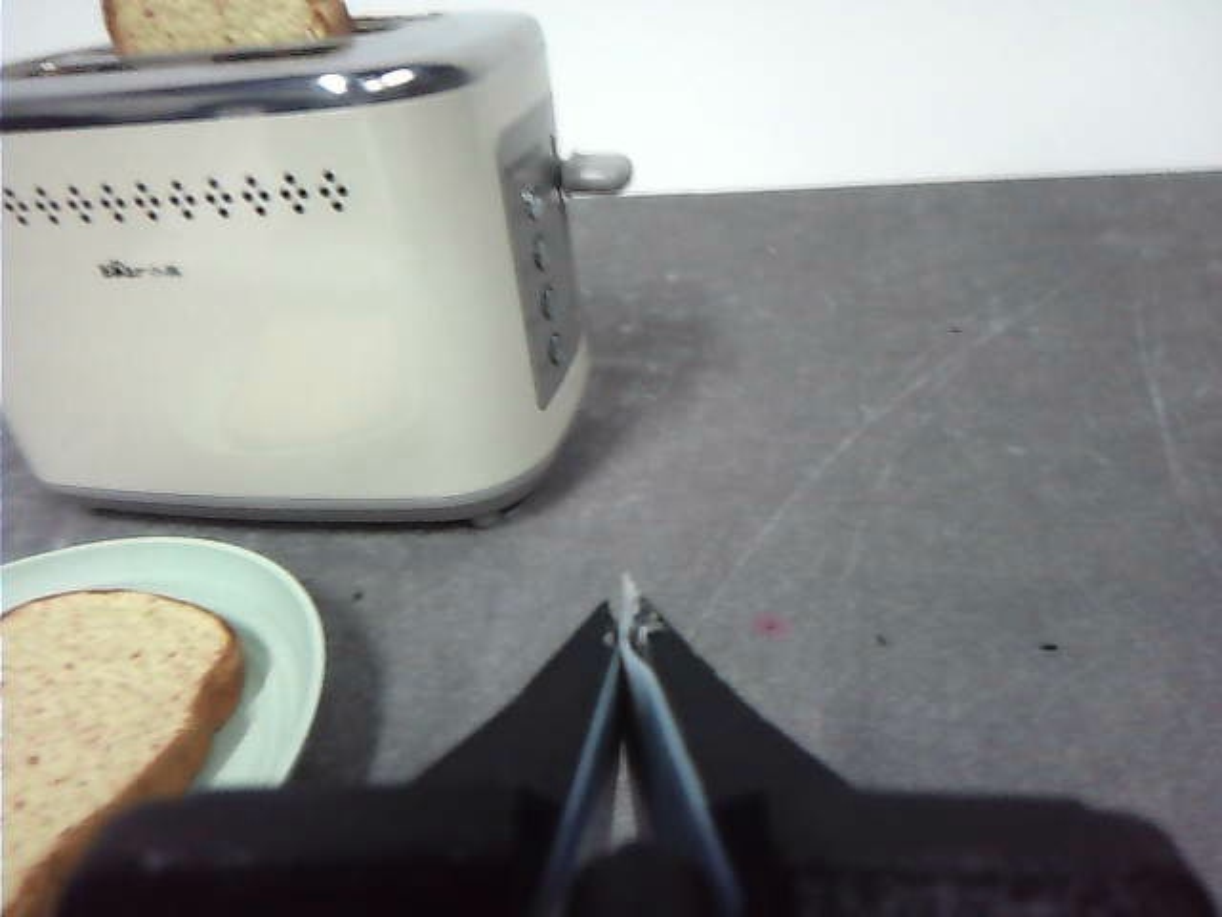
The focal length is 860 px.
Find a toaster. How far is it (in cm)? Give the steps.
Location: (291, 285)
Opposite edges: (314, 43), (317, 517)
Size in pixels = √((317 - 314)² + (517 - 43)²) = 474 px
Physical size ≈ 18.1 cm
Depth = focal length · physical size / size in pixels = 860 · 18.1 / 474 = 32.8 cm
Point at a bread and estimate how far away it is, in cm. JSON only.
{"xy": [121, 679], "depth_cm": 28.0}
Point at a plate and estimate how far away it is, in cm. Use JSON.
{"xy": [222, 577], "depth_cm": 32.3}
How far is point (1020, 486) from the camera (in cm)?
35.6
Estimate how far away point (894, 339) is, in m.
0.479
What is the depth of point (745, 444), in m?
0.403
